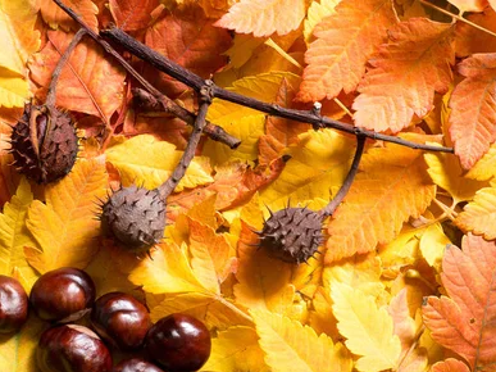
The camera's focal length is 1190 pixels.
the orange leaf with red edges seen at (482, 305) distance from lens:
21 inches.
